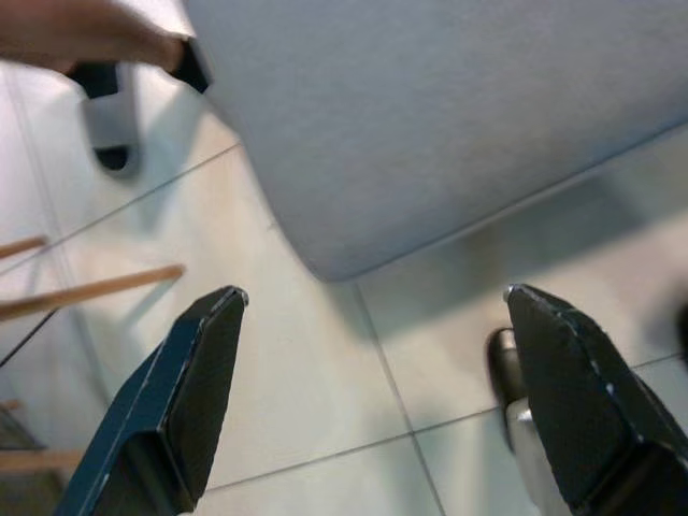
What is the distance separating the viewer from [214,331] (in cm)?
8.7

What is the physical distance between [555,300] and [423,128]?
0.865 feet

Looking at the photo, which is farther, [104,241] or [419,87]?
[104,241]

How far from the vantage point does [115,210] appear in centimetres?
91.7

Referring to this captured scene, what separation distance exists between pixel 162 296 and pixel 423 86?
2.385ft

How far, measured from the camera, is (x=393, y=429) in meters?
0.72

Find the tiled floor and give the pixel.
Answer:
(313,399)

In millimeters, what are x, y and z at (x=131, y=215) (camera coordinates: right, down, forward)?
(-449, -89, 906)

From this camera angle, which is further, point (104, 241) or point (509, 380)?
point (104, 241)

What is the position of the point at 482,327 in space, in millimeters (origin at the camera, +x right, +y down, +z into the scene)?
(206, 105, 668)

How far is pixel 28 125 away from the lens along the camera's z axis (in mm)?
997

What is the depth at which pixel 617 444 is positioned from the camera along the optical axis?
0.07 m

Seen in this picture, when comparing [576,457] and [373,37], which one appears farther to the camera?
[373,37]

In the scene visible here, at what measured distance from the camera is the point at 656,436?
0.06m

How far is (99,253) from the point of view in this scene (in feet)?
3.05

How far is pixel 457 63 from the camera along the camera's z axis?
0.32 m

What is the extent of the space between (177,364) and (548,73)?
12.48 inches

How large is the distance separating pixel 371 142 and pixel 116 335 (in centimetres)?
79.7
